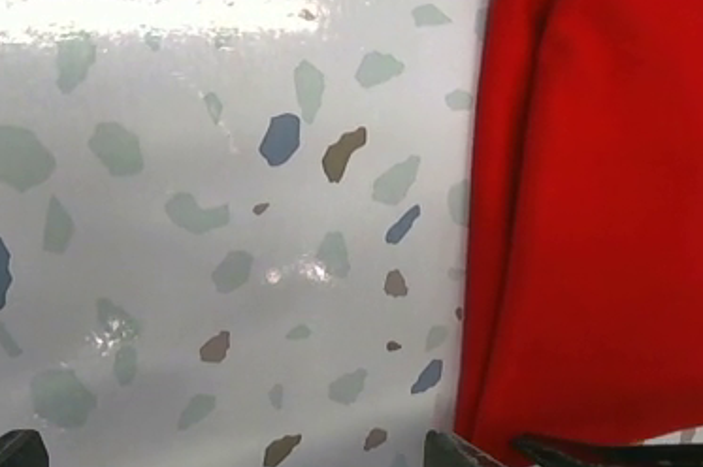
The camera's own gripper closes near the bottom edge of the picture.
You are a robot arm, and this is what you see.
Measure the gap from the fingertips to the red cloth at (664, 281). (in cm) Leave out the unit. 20.9
